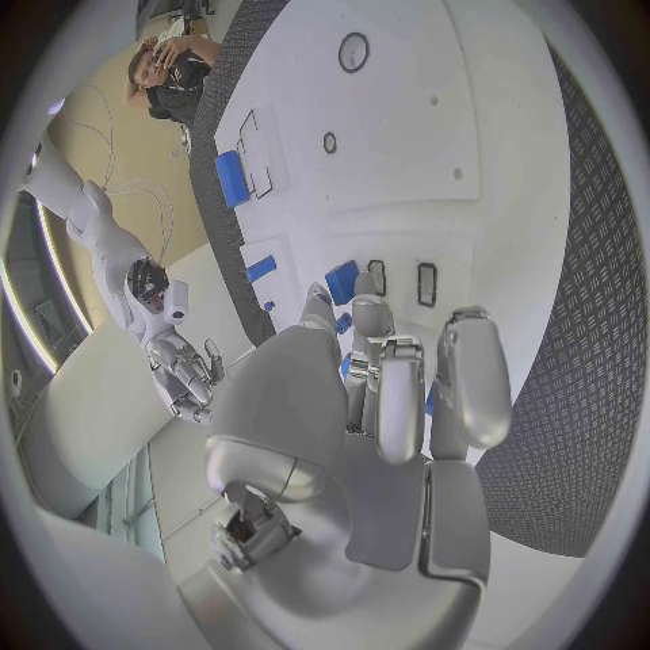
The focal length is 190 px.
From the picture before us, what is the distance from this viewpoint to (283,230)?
19.5cm

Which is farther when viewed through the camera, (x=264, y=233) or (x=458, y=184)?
(x=264, y=233)

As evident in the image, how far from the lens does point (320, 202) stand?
0.136 metres

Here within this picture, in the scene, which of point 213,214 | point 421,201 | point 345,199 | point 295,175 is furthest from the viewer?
point 213,214

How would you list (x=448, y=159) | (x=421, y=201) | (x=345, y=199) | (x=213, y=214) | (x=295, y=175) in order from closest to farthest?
1. (x=448, y=159)
2. (x=421, y=201)
3. (x=345, y=199)
4. (x=295, y=175)
5. (x=213, y=214)

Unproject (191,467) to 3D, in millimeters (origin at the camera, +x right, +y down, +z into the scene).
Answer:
(-815, 672, 798)

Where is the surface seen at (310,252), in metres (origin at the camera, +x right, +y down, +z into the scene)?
(-0.017, -0.061, 0.178)

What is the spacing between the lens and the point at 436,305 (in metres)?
0.104

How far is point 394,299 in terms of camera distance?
5.01 inches

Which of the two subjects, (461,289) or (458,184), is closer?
(458,184)

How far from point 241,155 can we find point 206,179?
0.842 feet

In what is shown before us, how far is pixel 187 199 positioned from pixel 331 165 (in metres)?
1.463

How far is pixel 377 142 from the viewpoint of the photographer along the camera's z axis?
8.1 centimetres

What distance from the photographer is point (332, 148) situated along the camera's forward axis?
0.101m

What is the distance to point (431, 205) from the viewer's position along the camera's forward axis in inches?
3.26

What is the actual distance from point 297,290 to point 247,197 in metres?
0.122

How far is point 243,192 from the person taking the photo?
0.647 feet

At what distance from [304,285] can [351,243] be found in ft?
0.314

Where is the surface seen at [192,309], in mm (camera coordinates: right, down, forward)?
(-1077, -119, 1236)

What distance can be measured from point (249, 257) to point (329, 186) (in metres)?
0.201

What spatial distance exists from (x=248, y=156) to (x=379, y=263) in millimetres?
164

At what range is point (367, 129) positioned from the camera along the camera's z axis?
3.16 inches

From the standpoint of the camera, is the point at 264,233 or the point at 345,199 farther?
the point at 264,233
